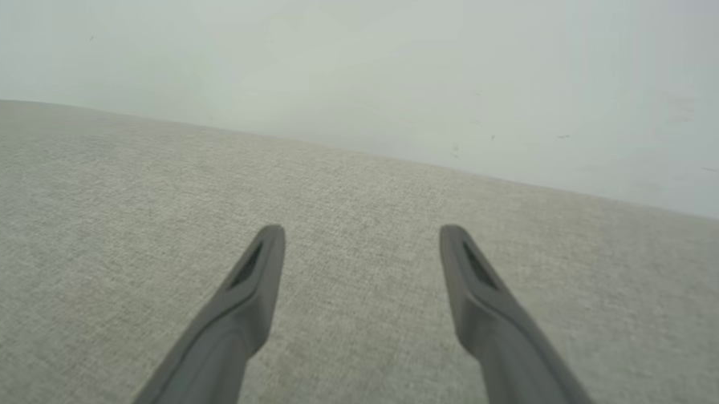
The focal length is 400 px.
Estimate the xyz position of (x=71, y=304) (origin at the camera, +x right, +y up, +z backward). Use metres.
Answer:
(-0.106, -0.038, -0.139)

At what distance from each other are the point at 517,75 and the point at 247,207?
322mm

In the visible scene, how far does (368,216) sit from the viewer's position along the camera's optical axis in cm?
21.0

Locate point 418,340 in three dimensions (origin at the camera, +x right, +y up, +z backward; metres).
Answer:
(0.020, -0.047, -0.131)

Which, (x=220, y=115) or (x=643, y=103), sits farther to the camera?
(x=220, y=115)

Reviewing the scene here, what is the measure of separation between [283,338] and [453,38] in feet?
1.238

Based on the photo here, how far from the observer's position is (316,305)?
0.145 m

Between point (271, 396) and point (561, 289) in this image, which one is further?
point (561, 289)

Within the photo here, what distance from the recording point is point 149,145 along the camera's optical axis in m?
0.305

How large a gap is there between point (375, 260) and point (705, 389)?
0.396 feet

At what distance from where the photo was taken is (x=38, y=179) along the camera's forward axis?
0.783ft

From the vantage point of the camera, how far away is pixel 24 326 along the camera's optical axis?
0.424 feet

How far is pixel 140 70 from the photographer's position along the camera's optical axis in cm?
61.3

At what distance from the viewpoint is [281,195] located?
229 millimetres

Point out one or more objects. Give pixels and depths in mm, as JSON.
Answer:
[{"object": "pale wall", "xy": [408, 34], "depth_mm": 429}]

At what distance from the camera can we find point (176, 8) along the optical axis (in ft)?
1.757

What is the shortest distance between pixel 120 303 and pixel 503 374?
13.5 cm

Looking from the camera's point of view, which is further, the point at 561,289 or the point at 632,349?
the point at 561,289
